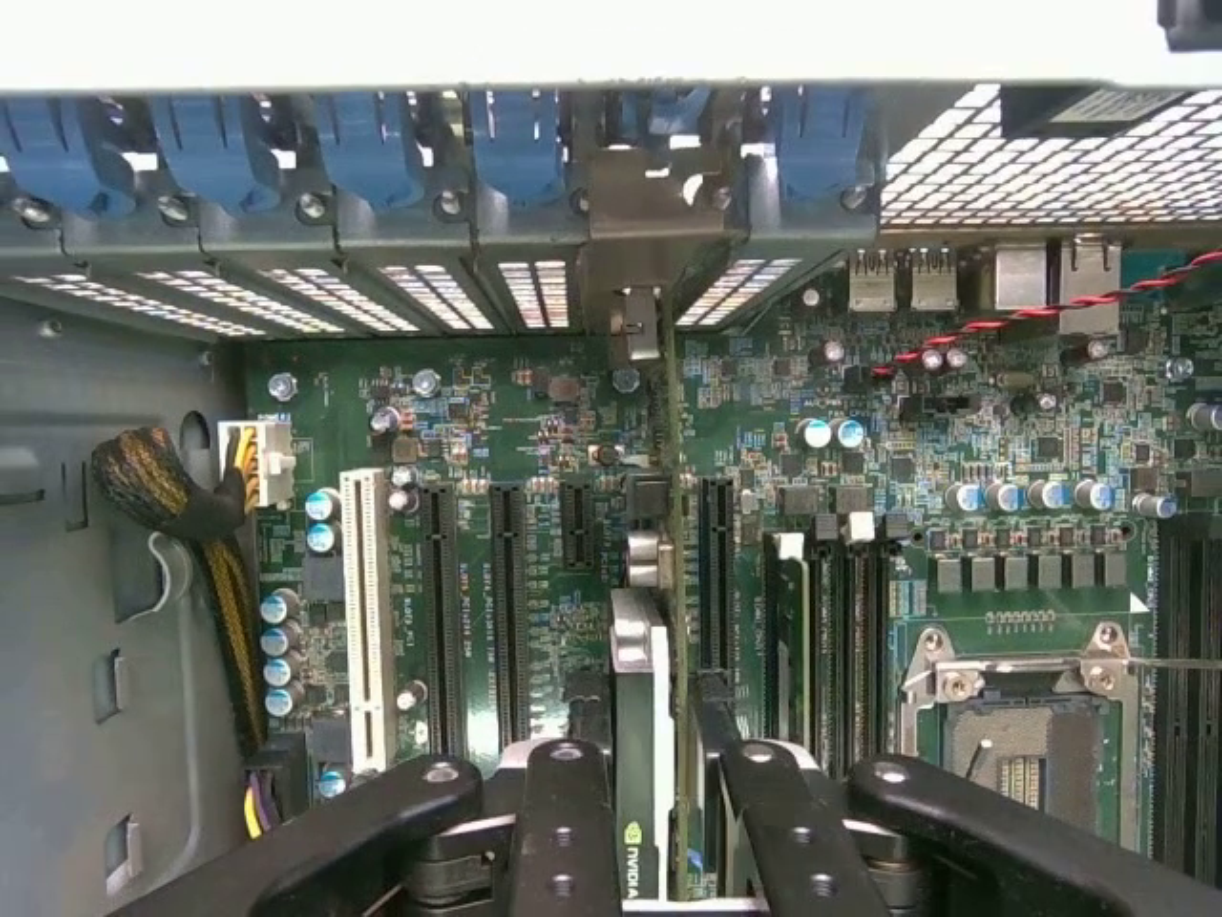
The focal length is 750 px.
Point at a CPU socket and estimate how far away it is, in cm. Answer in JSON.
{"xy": [1012, 715], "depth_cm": 22.9}
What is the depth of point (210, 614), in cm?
20.6
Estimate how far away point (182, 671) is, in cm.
19.2
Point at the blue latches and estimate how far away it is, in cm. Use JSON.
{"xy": [518, 144], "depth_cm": 9.9}
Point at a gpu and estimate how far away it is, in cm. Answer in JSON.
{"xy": [644, 671], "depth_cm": 14.3}
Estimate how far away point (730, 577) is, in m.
0.223
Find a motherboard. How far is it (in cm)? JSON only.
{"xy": [915, 440], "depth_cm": 22.6}
